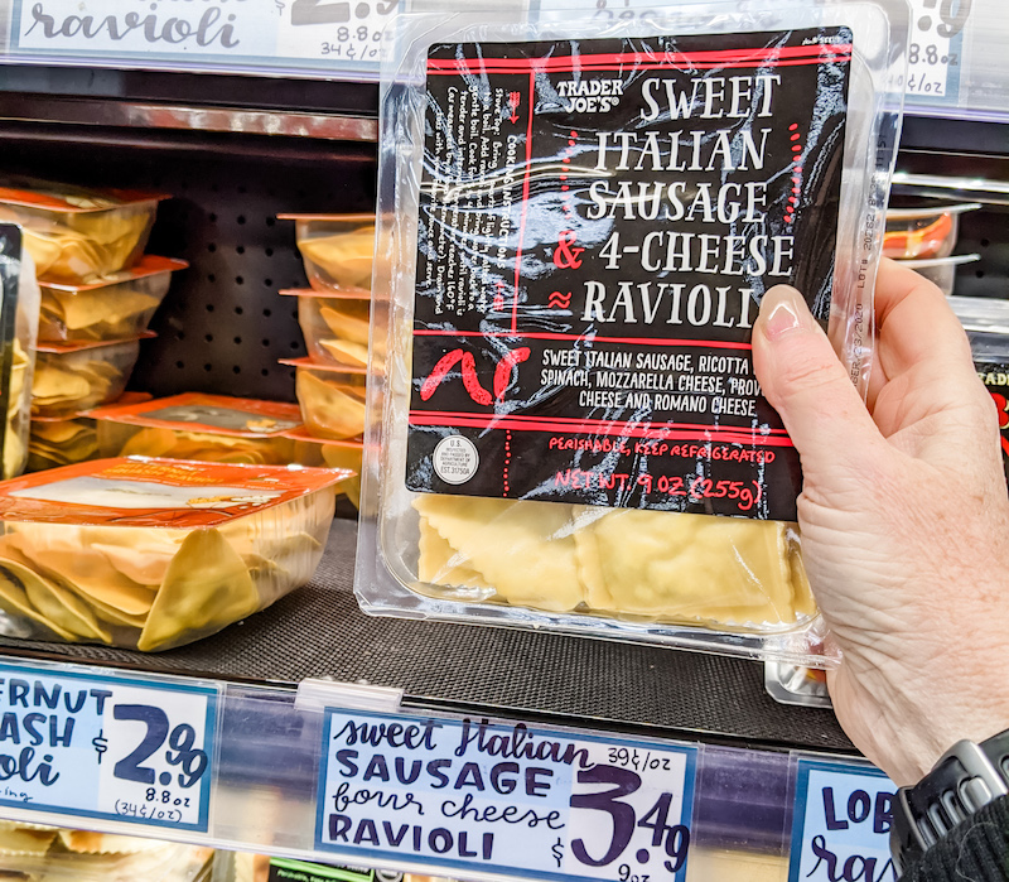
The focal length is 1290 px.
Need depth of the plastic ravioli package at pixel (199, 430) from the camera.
67.8 centimetres.
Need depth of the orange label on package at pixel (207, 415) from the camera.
70.1 centimetres.
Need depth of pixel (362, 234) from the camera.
67.3 centimetres.
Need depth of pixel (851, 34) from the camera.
46.0 centimetres.
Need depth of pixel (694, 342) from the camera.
47.2 centimetres.
